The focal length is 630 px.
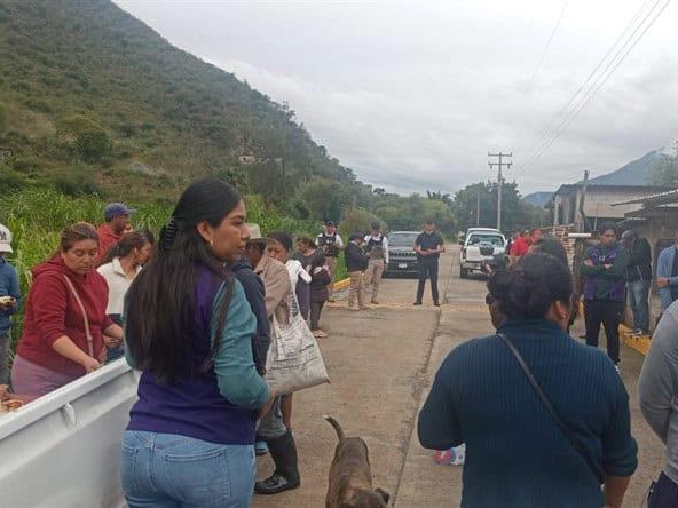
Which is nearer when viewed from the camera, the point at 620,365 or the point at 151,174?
the point at 620,365

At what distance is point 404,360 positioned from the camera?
8121mm

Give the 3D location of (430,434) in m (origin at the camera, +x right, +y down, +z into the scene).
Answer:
(0.29, 0.57, 1.98)

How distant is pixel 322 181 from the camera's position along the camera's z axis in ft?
127

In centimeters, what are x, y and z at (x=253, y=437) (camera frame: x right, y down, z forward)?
(-28, 61, 209)

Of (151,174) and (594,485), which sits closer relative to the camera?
(594,485)

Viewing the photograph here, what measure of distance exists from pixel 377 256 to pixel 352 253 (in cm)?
201

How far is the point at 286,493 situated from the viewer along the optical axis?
4.25 metres

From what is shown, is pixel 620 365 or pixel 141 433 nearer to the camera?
pixel 141 433

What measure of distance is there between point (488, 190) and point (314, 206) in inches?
1570

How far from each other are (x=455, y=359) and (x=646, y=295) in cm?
774

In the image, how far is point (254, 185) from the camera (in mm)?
35070

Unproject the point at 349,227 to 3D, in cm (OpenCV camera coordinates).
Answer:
(48, -118, 2740)

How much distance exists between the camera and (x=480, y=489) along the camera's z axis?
1.90 metres

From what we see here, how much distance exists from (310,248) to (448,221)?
62314mm

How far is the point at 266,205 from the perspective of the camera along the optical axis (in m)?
23.9

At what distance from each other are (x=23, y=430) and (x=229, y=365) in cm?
68

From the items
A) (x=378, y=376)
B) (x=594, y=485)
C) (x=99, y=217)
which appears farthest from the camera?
(x=99, y=217)

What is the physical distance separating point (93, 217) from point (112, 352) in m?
6.85

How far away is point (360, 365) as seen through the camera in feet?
25.8

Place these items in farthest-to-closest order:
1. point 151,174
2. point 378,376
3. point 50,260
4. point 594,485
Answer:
point 151,174 > point 378,376 > point 50,260 > point 594,485

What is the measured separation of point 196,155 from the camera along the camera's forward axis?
47.9 m

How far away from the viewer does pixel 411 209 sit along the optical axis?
7143 centimetres
